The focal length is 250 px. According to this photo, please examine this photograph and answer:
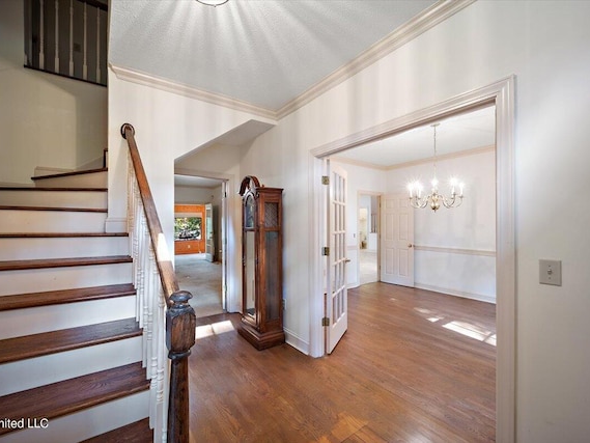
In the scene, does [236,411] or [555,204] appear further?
[236,411]

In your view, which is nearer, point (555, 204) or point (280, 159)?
point (555, 204)

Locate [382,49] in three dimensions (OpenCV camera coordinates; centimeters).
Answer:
(65, -130, 190)

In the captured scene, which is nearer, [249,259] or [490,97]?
[490,97]

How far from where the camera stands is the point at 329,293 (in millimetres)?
2705

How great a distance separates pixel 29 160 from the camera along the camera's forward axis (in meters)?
2.65

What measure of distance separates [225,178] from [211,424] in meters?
3.03

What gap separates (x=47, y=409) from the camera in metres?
1.06

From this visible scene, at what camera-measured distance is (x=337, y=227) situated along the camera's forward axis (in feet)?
9.75

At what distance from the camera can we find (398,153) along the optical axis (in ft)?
16.0

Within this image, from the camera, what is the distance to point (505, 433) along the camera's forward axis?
1.34 metres

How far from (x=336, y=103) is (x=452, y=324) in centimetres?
332

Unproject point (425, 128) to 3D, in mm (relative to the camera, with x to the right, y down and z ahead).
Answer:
(1822, -1308, 3553)

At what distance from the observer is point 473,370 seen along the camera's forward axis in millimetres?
2413

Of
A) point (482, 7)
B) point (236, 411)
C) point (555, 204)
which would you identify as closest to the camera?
point (555, 204)

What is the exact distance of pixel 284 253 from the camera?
9.97ft

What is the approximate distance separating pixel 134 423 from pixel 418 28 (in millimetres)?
2845

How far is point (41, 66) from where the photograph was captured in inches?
110

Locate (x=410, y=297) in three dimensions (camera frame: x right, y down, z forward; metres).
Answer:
(2.18, 1.44, 4.81)

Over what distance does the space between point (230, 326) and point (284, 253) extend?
1.33 m

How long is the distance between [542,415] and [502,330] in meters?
0.39

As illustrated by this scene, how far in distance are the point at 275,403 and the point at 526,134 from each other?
2352mm

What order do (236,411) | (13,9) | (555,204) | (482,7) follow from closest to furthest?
(555,204) → (482,7) → (236,411) → (13,9)
